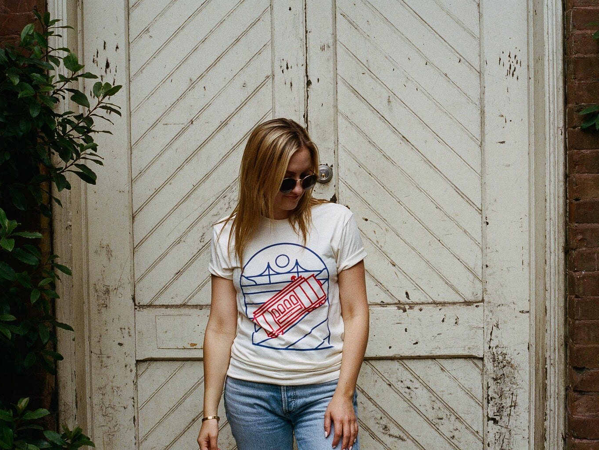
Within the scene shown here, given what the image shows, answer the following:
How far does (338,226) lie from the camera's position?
1829mm

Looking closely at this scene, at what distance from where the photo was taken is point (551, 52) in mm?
2431

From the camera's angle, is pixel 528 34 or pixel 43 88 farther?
pixel 528 34

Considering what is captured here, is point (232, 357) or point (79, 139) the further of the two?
point (79, 139)

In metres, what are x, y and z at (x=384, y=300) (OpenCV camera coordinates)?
(0.43, 0.38, 2.61)

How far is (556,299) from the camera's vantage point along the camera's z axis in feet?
8.11

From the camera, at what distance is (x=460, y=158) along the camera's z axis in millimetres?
2583

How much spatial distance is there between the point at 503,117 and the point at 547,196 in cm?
44

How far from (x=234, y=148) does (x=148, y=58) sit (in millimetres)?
635

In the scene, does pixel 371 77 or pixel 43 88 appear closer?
pixel 43 88

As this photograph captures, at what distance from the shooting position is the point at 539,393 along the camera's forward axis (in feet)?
8.48

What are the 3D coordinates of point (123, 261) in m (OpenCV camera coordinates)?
(-0.90, 0.19, 2.64)

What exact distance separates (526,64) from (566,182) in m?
0.62

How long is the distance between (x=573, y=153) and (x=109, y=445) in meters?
2.71

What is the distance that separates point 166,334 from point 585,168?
2.16 metres

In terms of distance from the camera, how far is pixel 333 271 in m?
1.82

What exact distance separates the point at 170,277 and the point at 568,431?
2080mm

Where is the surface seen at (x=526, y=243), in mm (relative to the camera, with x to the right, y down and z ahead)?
(1123, 92, 2564)

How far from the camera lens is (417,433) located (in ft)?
8.67

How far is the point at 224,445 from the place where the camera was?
2.63 m

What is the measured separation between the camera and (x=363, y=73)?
2.60 meters
